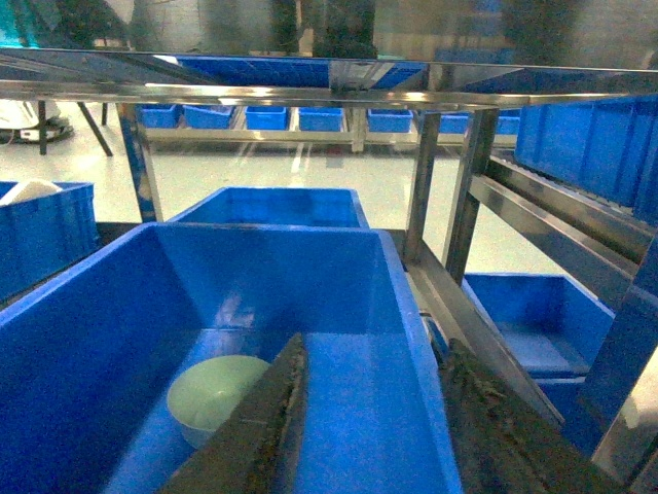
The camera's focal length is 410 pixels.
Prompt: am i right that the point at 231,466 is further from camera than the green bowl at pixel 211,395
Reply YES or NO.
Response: NO

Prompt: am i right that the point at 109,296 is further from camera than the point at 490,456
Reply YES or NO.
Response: YES

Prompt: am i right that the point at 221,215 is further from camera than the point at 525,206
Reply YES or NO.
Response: YES

